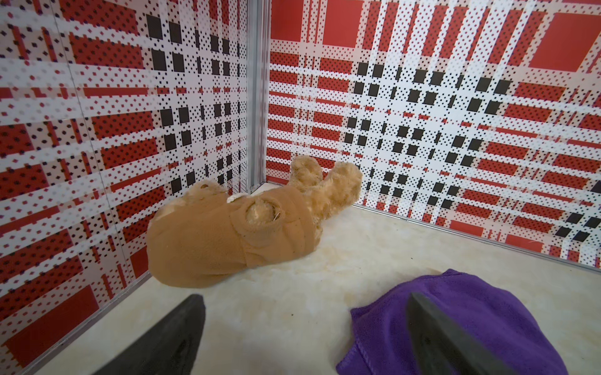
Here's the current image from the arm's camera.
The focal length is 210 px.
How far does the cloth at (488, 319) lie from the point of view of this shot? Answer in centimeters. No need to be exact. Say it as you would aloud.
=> nineteen centimetres
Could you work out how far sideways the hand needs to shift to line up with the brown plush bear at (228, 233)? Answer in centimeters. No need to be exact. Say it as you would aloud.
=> left eight centimetres
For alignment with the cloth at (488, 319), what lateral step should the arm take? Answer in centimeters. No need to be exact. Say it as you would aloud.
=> right seventeen centimetres
